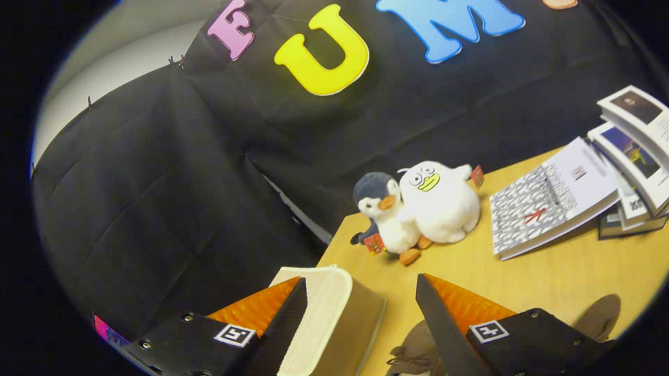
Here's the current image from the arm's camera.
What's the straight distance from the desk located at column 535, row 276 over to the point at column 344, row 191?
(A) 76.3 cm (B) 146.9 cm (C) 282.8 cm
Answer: A
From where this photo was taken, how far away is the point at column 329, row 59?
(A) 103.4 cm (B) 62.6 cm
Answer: B
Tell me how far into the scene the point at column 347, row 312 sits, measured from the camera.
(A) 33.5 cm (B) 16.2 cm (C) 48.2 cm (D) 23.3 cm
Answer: A
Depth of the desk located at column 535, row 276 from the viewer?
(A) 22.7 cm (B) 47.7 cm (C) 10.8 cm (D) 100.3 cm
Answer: A
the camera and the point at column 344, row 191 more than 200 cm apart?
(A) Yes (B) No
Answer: B
